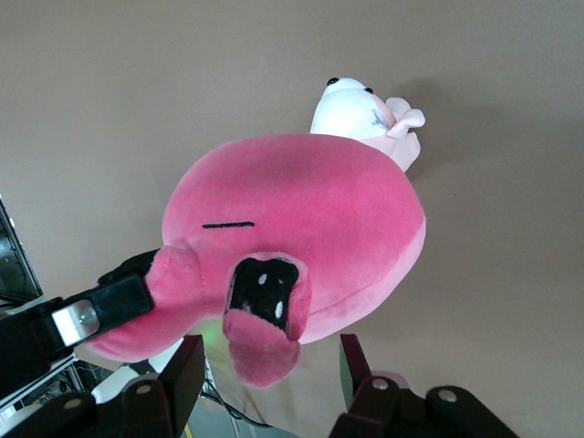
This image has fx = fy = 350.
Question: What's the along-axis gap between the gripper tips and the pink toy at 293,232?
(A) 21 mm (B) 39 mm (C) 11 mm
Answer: A

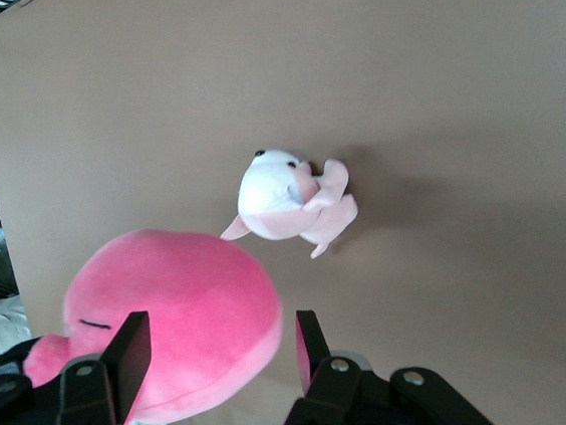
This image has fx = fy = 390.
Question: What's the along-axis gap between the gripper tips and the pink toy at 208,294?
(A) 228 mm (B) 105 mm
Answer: B

